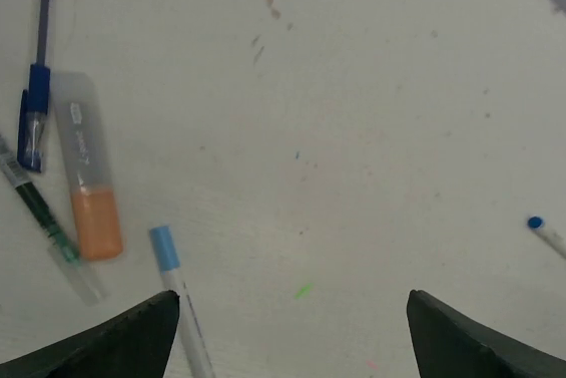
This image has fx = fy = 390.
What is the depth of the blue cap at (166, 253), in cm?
26.9
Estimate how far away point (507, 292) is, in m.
0.440
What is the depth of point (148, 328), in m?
0.119
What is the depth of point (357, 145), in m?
0.351
